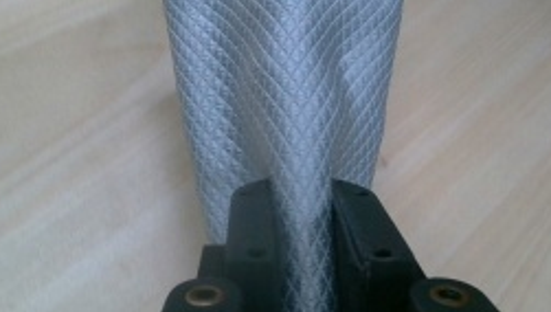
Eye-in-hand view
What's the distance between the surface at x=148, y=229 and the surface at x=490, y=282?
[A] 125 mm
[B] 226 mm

A

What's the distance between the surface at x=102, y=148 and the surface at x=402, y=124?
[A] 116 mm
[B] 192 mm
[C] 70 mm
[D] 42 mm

A

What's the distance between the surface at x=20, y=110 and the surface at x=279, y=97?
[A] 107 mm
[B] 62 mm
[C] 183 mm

A

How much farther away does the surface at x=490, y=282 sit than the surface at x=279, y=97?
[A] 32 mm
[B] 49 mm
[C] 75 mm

C

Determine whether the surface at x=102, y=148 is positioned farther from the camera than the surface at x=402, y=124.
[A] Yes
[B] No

B

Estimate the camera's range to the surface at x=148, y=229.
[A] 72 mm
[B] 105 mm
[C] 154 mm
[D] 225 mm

C

